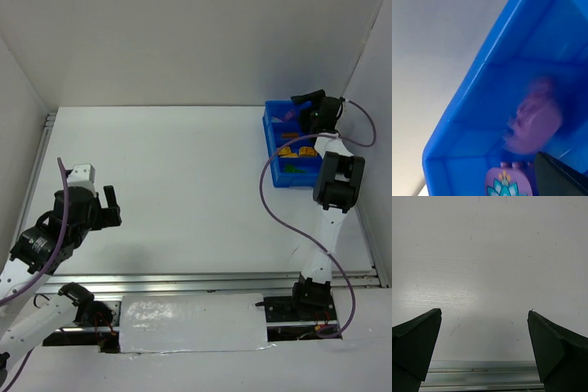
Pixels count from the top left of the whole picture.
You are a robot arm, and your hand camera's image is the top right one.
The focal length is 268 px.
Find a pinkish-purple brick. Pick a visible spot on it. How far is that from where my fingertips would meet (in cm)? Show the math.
Where the fingertips would meet: pixel (458, 158), depth ≈ 14.9 cm
Pinkish-purple brick: pixel (534, 119), depth ≈ 19.1 cm
Forward = object depth − fingertip depth = 19.1 − 14.9 = 4.2 cm
Right of the fingertips ≈ 5.3 cm
Down from the fingertips ≈ -2.2 cm
Total distance = √(forward² + right² + down²) = √(4.2² + 5.3² + (-2.2)²) = 7.1 cm
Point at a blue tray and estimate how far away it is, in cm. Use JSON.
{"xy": [493, 71], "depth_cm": 17.2}
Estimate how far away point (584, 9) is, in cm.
10.6
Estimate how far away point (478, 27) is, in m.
0.238
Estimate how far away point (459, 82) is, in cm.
29.3
